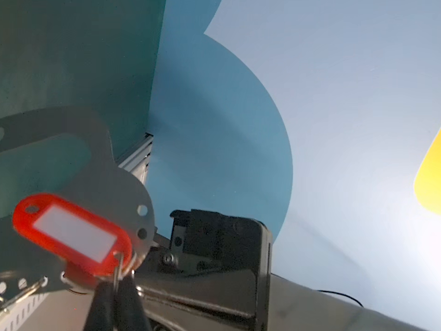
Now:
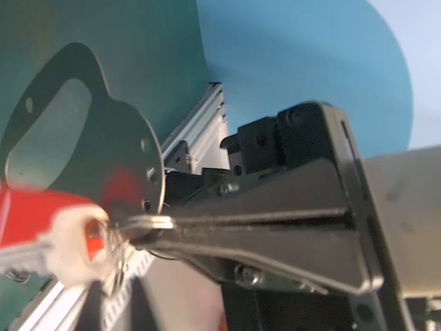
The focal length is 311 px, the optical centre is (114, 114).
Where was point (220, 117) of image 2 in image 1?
[144, 165]
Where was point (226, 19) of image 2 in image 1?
[175, 84]
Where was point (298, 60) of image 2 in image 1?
[220, 140]
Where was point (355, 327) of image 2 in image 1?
out of view
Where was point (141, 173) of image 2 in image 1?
moved
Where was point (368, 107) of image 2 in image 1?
[259, 197]
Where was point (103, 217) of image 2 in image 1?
moved
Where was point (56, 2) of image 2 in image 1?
[51, 23]
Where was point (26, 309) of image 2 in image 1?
out of view
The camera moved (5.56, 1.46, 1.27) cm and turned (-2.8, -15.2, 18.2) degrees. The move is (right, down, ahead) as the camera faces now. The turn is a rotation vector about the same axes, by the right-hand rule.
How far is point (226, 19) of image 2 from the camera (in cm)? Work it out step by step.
Match in image 1: (175, 84)
Lens distortion: small, but non-square pixels can throw off triangulation
Estimated depth ≈ 62.6 cm
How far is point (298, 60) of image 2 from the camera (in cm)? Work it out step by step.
Match in image 1: (220, 140)
Lens distortion: small
With the camera's turn undone = (220, 140) rotated by (2.8, 15.2, -18.2) degrees = (323, 74)
Shift in x = 323 - 298 = 25 px
Pixels from centre = 323 - 114 = 209 px
Depth = (focal length × move right - pixels from centre × move ahead) / shift = (311 × 5.56 - 209 × 1.27) / 25 = (1729.16 - 265.43) / 25 = 1463.73 / 25 = 58.5 cm
